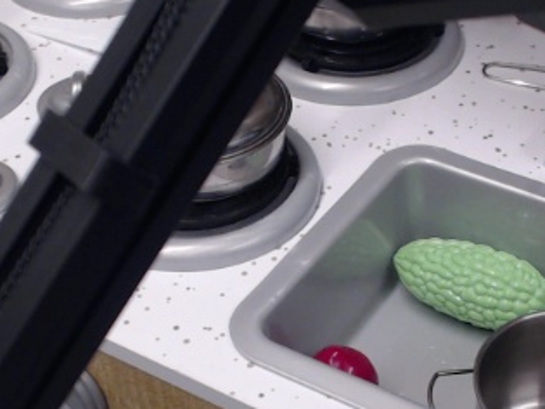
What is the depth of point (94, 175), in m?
0.180
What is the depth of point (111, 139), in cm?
18.0
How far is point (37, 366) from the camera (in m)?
0.187
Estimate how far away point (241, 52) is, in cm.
18.4
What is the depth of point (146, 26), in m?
0.183
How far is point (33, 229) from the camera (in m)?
0.184
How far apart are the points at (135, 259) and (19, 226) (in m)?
0.021
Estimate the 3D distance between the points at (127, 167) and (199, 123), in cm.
1.6
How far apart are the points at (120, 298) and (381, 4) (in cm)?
7.1
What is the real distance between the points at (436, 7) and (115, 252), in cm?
7.1
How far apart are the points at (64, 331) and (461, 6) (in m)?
0.090
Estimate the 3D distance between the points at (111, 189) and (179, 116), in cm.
1.7
